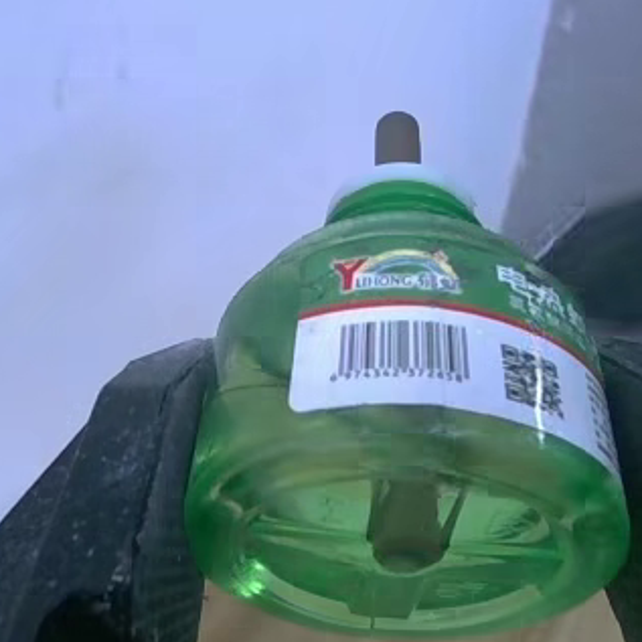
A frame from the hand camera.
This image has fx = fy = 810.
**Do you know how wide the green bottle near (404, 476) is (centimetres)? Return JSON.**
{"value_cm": 5}

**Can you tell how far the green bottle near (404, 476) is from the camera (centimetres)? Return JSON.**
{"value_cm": 7}

